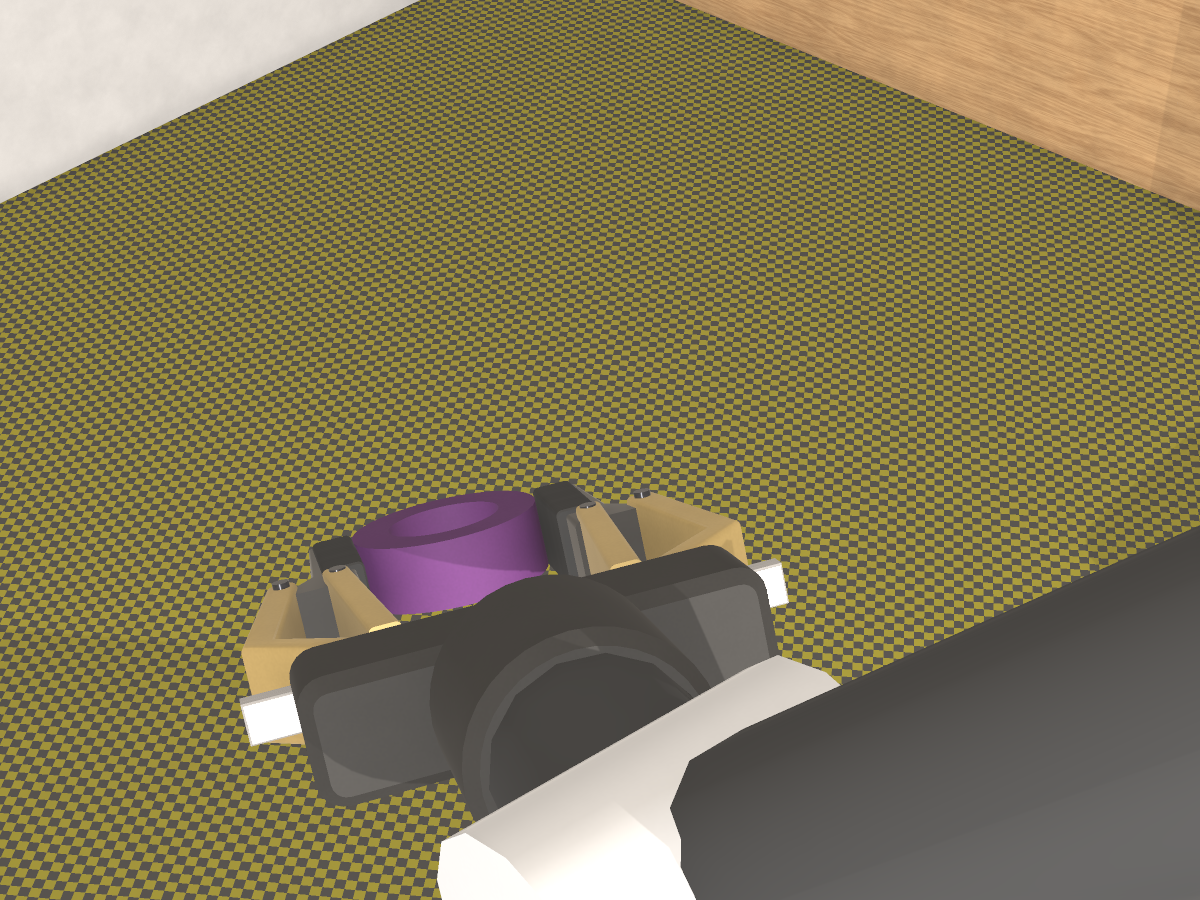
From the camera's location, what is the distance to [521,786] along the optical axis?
13.75 inches

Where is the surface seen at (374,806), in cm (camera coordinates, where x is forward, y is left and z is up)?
(206.0, 23.2, -36.7)

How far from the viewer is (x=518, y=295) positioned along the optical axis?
108.44 inches

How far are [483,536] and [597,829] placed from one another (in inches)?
10.09

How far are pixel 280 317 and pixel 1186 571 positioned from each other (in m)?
2.548

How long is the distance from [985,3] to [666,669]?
273.2 cm

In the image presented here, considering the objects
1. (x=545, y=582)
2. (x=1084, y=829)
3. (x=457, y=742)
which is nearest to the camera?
(x=1084, y=829)

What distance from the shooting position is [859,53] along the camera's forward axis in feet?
10.444

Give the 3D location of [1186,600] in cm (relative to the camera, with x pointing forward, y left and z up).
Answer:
(23.3, -6.8, -1.8)

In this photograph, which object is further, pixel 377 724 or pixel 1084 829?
pixel 377 724

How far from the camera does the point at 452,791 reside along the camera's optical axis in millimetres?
2073

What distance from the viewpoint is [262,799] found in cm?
207.0

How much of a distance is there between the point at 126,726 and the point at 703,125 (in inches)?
55.27

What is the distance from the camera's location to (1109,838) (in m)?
0.242

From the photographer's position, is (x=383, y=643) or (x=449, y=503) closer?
(x=383, y=643)

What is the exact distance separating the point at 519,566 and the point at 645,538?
0.042 m

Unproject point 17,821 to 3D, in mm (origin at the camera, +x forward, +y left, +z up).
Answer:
(2055, 598, -381)

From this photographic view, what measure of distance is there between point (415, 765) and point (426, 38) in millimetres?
3008

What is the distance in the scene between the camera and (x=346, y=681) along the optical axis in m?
0.423

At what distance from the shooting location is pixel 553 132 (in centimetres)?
308.7

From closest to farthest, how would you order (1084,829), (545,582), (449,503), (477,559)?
1. (1084,829)
2. (545,582)
3. (477,559)
4. (449,503)

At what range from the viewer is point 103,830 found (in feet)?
6.703
